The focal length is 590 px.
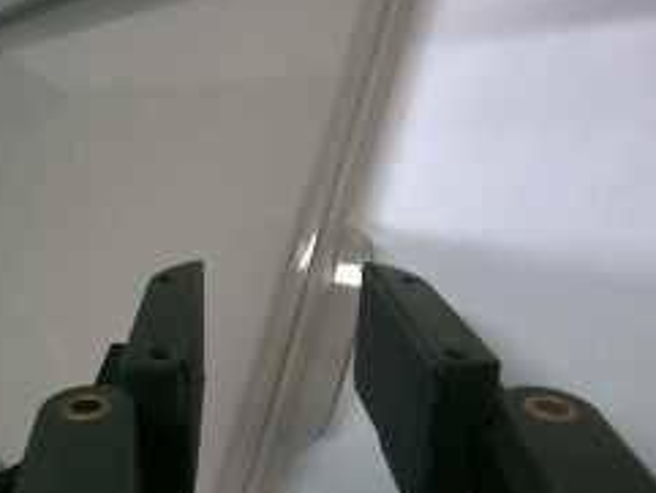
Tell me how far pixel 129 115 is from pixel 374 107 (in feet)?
0.300

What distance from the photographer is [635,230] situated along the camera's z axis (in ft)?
0.325

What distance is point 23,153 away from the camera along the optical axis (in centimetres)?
22.0

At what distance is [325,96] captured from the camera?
14.3 cm

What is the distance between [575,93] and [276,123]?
0.217 ft

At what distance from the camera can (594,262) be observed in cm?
10.0

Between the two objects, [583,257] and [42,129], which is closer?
[583,257]

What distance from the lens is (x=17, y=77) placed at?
0.247m

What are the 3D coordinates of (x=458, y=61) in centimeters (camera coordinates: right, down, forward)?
(2.6, -3.7, 12.7)

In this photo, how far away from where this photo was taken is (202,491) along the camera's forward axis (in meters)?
0.121

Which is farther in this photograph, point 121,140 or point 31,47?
point 31,47

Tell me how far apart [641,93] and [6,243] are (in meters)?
0.197

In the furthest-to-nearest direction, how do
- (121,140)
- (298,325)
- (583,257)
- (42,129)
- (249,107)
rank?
(42,129) > (121,140) > (249,107) > (298,325) > (583,257)

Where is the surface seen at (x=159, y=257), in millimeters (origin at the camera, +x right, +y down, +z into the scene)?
(-46, 3, 156)

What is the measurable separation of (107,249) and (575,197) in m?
0.125

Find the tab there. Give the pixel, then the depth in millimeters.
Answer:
(328, 341), 119 millimeters

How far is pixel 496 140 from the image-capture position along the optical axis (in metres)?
0.117

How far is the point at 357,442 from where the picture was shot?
0.108m
